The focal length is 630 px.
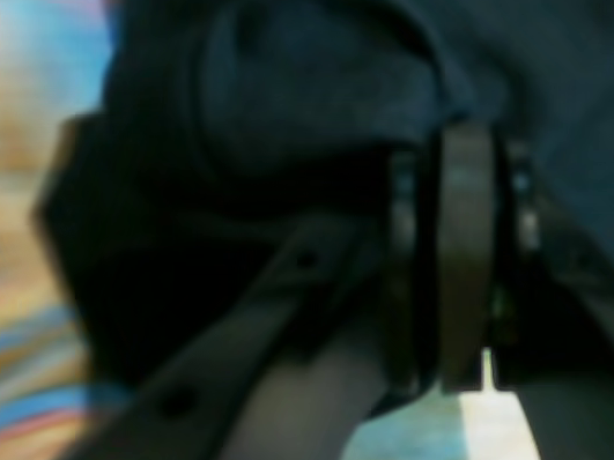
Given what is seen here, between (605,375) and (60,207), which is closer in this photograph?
(605,375)

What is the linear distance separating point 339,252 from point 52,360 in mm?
85

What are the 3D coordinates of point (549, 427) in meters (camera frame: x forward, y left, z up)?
(0.086, -0.035, -0.029)

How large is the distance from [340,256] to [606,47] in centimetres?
9.3

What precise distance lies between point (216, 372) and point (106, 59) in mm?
101

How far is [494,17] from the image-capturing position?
140 mm

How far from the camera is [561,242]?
8.2 centimetres

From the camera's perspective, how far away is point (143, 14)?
0.146 m

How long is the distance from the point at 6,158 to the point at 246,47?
0.192ft

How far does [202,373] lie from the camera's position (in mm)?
72

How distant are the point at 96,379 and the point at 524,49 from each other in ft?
0.390

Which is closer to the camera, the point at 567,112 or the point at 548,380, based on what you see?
the point at 548,380

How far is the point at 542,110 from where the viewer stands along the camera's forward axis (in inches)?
5.39

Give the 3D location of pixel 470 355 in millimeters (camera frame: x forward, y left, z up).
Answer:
(94, -25, -19)

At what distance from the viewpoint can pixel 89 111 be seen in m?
0.150

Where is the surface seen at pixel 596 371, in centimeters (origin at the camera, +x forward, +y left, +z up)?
(6.7, -3.3, -1.6)

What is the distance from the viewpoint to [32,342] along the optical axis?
15.0cm

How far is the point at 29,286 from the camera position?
15.1 cm

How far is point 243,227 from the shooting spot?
13.7cm

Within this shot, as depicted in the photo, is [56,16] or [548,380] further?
[56,16]
